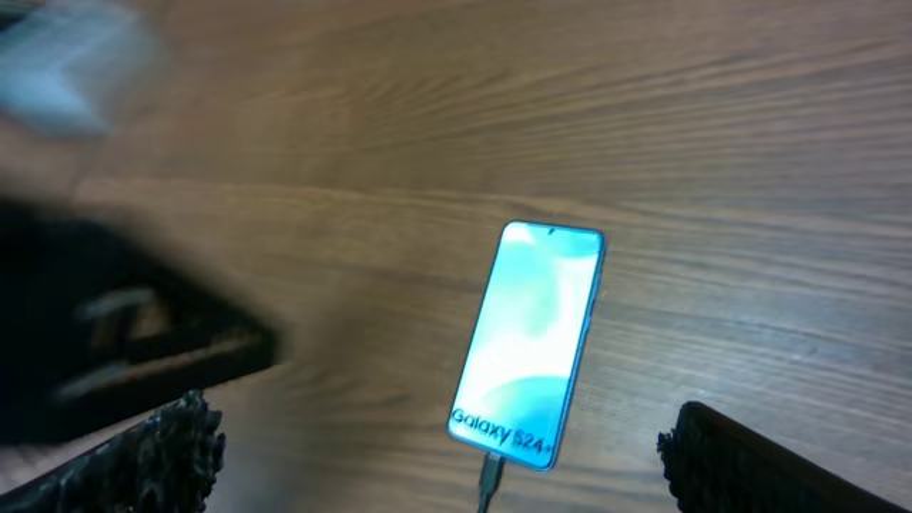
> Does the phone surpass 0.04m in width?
Yes
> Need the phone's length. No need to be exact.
Around 0.16m long.
